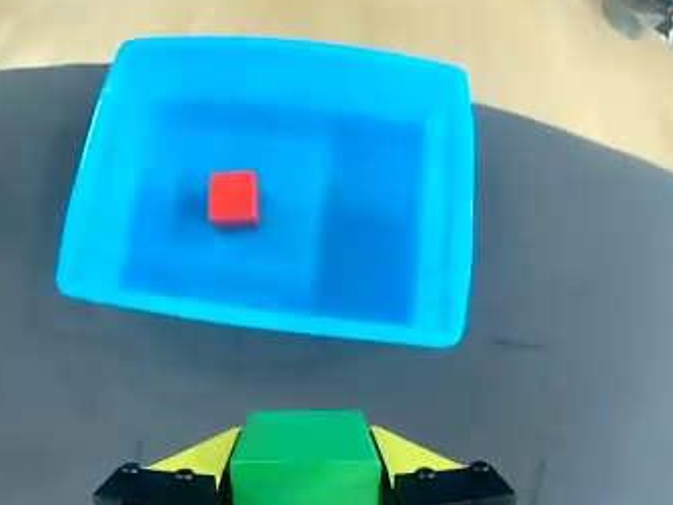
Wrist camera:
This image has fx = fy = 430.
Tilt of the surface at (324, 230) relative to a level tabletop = 1 degree
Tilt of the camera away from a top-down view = 11 degrees
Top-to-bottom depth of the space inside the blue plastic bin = 2.8 inches
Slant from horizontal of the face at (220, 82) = 85 degrees
